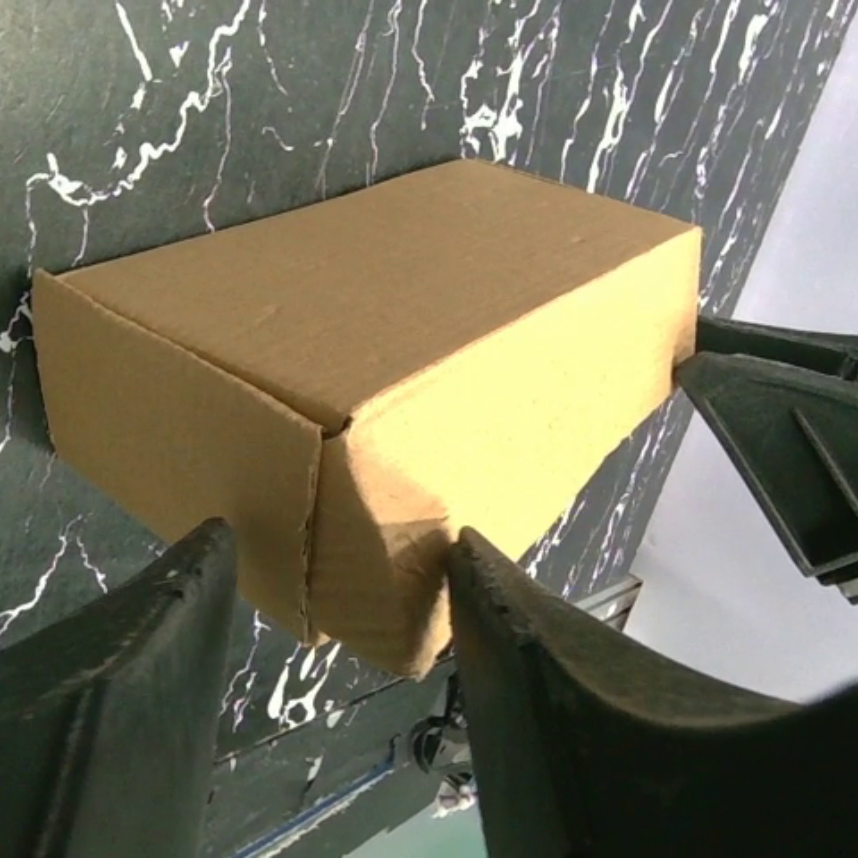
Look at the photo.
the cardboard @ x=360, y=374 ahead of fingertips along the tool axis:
15 mm
